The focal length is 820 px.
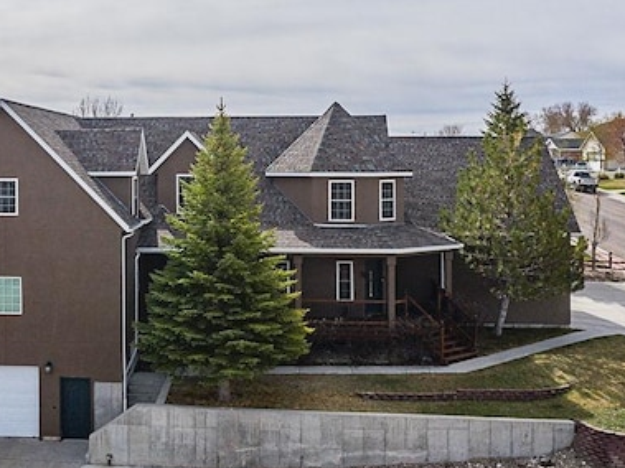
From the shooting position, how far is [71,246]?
21411mm

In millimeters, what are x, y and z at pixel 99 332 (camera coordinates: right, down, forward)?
(-5629, 2596, 21405)

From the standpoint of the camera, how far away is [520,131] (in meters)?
27.8

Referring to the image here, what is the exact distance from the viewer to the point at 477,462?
64.4 feet

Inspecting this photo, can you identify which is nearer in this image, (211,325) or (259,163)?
(211,325)

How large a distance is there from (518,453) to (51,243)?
1295 cm

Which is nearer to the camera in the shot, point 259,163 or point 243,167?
point 243,167

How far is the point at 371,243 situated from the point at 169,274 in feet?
22.5

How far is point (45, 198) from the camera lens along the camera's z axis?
21.4m

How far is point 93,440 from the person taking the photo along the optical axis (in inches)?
776

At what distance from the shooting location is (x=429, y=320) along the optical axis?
25240mm

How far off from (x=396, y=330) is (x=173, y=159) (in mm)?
9141

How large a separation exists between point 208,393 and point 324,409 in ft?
10.8

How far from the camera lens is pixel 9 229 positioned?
70.3ft

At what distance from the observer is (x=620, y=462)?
62.5 ft

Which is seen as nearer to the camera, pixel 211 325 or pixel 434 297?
pixel 211 325

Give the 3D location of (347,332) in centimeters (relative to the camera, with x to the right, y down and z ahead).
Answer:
(103, 295, 2472)

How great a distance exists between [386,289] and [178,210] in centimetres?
705

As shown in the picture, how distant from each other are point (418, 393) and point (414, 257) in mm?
6945

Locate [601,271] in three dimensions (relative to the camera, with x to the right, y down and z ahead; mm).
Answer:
(13551, 1751, 39264)

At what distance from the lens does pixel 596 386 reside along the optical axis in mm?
22436
